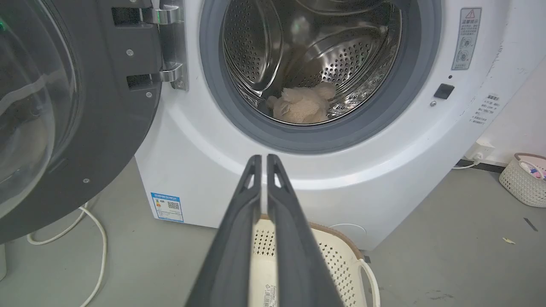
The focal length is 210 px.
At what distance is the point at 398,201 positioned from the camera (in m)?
0.435

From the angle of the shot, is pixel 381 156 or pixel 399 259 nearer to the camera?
pixel 381 156

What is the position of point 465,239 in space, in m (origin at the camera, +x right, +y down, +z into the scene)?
(0.677, 0.314, 0.680)

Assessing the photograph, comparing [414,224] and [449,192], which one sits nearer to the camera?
[414,224]

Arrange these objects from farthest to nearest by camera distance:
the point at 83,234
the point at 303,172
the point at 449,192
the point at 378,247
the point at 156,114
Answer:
1. the point at 449,192
2. the point at 378,247
3. the point at 83,234
4. the point at 303,172
5. the point at 156,114

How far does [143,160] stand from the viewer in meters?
0.421

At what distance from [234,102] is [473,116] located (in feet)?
1.255

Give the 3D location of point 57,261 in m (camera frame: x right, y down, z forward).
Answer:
(-0.493, 0.265, 0.461)

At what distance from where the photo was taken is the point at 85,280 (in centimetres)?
44.2

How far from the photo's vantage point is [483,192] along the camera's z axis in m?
0.895

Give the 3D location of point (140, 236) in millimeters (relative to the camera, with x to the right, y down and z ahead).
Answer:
(-335, 228, 537)

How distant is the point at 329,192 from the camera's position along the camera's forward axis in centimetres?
43.4

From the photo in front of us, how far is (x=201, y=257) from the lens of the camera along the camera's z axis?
1.703ft

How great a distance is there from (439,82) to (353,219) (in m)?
0.329

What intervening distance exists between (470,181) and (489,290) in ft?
1.853

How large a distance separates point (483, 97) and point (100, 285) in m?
0.796

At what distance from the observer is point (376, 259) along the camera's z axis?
1.919ft

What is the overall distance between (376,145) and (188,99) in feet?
1.125

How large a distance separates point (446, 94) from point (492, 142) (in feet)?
3.359

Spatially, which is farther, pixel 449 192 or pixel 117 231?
pixel 449 192

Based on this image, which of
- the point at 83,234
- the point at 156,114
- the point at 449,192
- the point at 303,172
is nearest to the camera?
the point at 156,114

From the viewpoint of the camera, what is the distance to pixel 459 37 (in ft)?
0.869

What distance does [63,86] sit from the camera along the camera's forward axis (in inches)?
8.56
